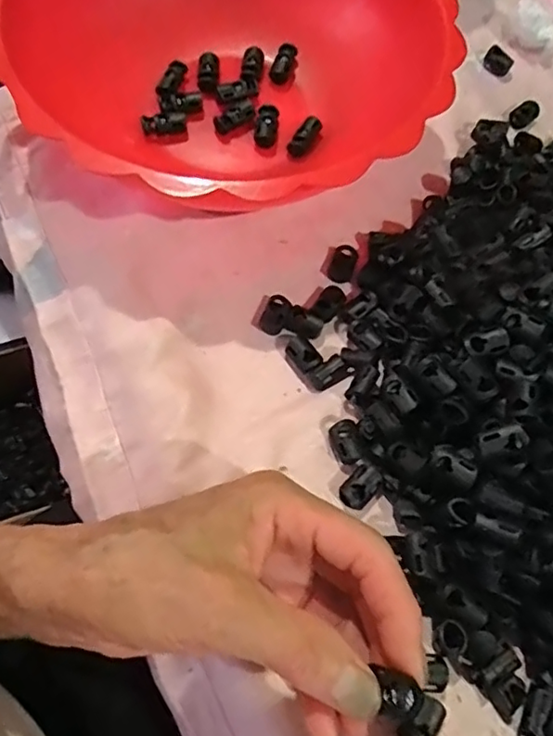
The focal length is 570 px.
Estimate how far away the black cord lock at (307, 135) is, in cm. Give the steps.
Edge pixels: (317, 118), (292, 158)
True size ≈ 3.0 cm
Apparent size = √((317 - 292)² + (158 - 118)²) = 47 px
Depth = focal length · true size / apparent size = 570 · 3.0 / 47 = 36.4 cm
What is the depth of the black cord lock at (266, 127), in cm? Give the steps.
Edge pixels: (268, 104), (264, 149)
True size ≈ 2.8 cm
Apparent size = √((268 - 264)² + (149 - 104)²) = 45 px
Depth = focal length · true size / apparent size = 570 · 2.8 / 45 = 35.5 cm
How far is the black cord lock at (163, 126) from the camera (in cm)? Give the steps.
Edge pixels: (141, 125), (187, 124)
True size ≈ 2.8 cm
Apparent size = √((187 - 141)² + (125 - 124)²) = 46 px
Depth = focal length · true size / apparent size = 570 · 2.8 / 46 = 34.7 cm
